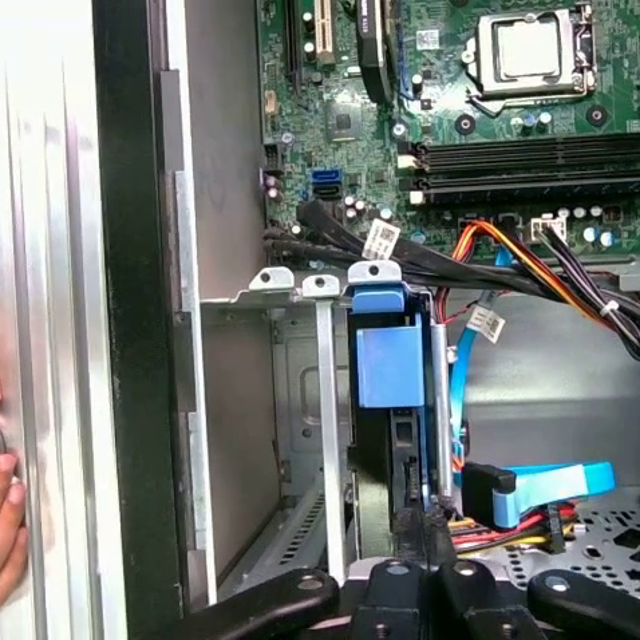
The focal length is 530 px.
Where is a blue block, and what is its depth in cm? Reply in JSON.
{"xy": [390, 352], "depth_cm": 17.3}
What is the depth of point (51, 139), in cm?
34.3
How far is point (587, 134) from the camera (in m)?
0.301
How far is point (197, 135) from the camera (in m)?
0.225
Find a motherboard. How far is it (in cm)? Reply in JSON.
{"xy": [422, 114], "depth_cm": 30.9}
